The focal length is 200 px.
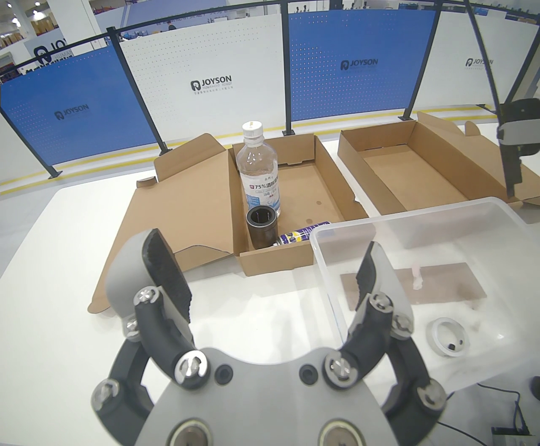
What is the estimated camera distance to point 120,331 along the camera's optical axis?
303 millimetres

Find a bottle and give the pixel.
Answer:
[257,168]

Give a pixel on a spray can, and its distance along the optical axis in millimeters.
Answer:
[299,234], 332 millimeters

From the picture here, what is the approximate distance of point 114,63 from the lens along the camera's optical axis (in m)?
1.70

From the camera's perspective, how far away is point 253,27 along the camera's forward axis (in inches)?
65.00

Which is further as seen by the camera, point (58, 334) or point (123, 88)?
point (123, 88)

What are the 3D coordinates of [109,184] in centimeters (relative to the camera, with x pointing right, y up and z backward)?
(-44.5, 13.4, -55.7)

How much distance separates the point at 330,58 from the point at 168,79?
5.183 feet

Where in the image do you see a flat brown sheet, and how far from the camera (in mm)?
[443, 281], 303 mm

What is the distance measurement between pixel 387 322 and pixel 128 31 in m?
2.65

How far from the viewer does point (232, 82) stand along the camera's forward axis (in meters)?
1.95

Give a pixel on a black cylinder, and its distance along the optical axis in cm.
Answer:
[261, 225], 31.6 cm

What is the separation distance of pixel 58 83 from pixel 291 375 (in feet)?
9.79

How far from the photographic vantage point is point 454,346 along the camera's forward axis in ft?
0.81

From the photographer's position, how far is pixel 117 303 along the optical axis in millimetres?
93

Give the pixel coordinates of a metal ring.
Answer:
(446,342)

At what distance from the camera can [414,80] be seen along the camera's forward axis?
2070 mm

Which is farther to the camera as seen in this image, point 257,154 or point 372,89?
point 372,89

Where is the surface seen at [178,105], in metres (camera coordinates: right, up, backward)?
(-0.910, 1.315, -2.047)

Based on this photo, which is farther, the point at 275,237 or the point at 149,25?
the point at 149,25

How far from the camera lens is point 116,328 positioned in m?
0.31

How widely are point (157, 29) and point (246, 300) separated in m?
2.45
